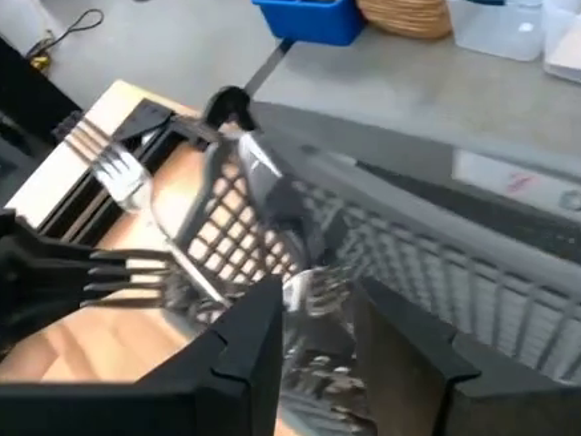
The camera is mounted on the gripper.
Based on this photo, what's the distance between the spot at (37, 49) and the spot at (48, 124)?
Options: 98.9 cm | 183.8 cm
98.9 cm
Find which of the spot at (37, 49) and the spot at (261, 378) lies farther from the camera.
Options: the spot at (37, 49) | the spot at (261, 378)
the spot at (37, 49)
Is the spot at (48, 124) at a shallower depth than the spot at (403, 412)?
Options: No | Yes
No
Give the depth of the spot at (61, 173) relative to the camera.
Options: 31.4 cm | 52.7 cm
52.7 cm
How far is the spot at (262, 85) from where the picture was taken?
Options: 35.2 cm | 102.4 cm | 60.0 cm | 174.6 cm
174.6 cm
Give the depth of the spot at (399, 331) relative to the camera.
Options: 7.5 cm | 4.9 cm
7.5 cm
